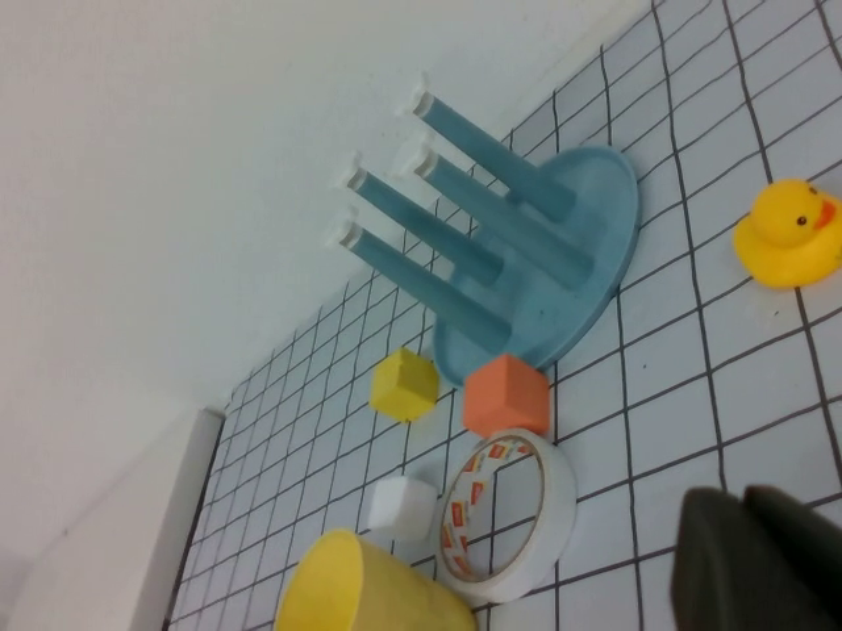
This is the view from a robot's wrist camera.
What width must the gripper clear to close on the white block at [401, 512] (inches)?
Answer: I'd estimate 1.4 in.
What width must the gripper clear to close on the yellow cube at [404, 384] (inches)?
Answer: I'd estimate 1.8 in.
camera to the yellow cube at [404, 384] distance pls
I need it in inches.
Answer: Estimated at 19.0 in.
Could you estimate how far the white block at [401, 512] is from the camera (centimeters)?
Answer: It's roughly 43.3 cm from the lens.
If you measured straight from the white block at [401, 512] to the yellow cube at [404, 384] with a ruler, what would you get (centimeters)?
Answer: It's about 8.2 cm.
